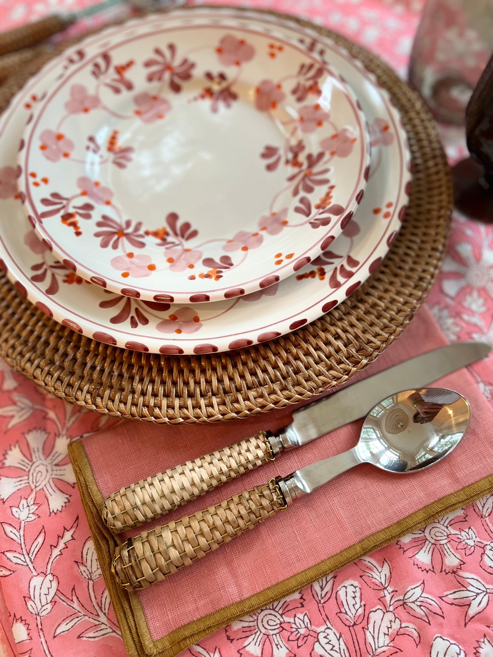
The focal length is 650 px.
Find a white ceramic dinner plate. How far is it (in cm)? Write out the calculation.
Pixel: (192, 161)
Edge pixels: (19, 179), (366, 143)
Size in pixels = √((366 − 19)² + (179 − 143)²) = 349 px
Real size ≈ 21.5 cm
Depth = focal length × real size / size in pixels = 650 × 21.5 / 349 = 40.0 cm
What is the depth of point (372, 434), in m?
0.35
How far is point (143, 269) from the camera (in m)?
0.36
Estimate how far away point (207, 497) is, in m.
0.34
